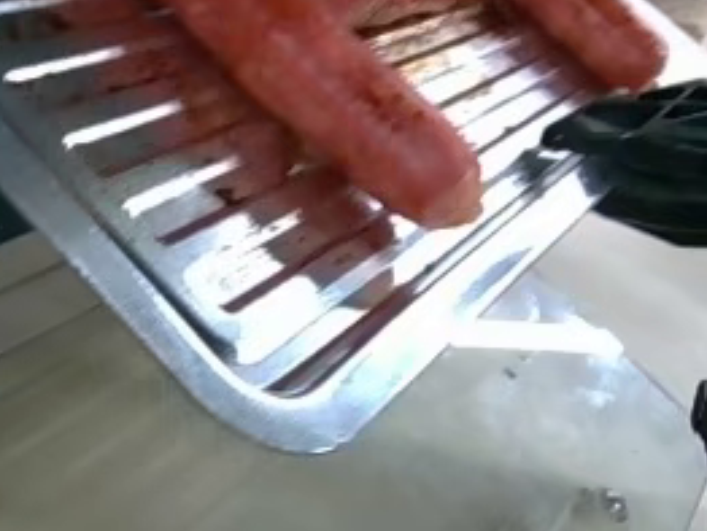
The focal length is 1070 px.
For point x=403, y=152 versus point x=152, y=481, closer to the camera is point x=403, y=152.
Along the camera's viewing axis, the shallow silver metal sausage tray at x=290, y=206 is 17.7 cm out.
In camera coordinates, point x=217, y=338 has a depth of 14.4 cm.
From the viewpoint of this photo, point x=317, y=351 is 15.5 cm away.
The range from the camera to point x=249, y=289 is 15.7 cm.
